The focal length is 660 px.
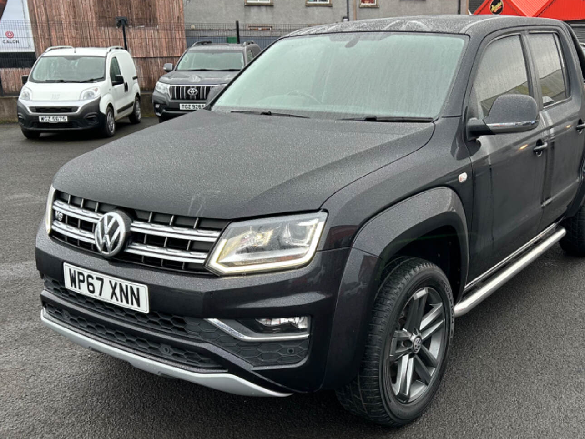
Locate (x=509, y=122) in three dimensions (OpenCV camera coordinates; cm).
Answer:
(108, -48, 321)

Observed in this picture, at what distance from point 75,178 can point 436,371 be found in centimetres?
196

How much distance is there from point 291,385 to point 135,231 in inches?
35.3

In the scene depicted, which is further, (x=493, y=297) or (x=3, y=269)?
(x=3, y=269)

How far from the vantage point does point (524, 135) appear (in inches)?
149

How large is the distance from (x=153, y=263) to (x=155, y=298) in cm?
15

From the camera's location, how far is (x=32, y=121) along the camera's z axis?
13.6 metres

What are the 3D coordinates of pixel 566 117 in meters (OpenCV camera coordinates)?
(1.87, -0.70, 4.39)

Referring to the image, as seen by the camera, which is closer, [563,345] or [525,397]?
[525,397]

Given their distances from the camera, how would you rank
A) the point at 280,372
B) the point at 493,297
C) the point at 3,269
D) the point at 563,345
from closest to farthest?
1. the point at 280,372
2. the point at 563,345
3. the point at 493,297
4. the point at 3,269

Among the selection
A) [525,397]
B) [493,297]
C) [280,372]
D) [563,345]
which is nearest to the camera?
[280,372]

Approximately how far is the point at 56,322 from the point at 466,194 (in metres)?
2.05

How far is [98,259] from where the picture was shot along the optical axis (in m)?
2.90

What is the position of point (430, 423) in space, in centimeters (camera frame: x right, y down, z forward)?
(67, 99, 310)

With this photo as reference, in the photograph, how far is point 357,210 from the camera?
2619 mm

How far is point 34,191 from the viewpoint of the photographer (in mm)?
8880

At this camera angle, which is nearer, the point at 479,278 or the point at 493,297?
the point at 479,278

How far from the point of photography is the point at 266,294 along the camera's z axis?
2.50 m

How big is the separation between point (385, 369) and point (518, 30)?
250cm

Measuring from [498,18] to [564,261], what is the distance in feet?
7.61

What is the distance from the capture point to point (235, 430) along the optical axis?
10.2 feet

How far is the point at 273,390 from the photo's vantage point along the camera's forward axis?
8.60 feet

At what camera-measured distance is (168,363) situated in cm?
269
